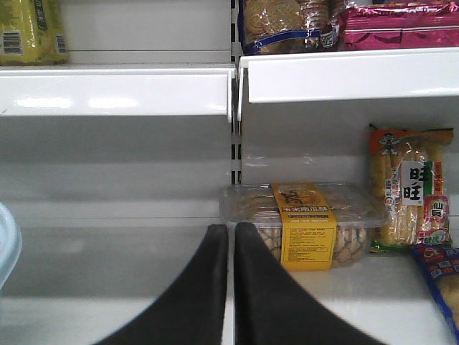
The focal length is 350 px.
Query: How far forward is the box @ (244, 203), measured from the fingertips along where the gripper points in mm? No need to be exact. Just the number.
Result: 384
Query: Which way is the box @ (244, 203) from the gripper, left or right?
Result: right
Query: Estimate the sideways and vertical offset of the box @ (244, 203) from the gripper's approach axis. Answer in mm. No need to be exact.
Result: right: 29 / down: 184
